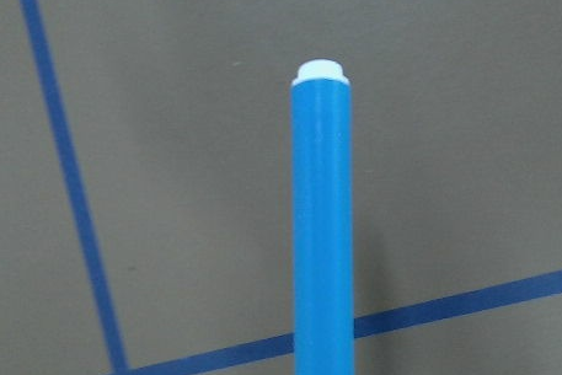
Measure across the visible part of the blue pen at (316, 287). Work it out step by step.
Physical span: about 1.4 cm
Edges: (295, 288), (351, 287)
Apparent span = sqrt((351 - 295)^2 + (288 - 287)^2) = 56 px
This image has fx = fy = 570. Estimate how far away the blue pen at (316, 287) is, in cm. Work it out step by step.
Depth = focal length * physical span / apparent span = 570 * 1.4 / 56 = 14.2 cm
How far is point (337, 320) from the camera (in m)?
0.144
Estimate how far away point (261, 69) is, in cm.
27.4
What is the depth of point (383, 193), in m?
0.267
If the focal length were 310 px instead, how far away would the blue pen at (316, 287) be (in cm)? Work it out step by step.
Depth = focal length * physical span / apparent span = 310 * 1.4 / 56 = 7.8 cm
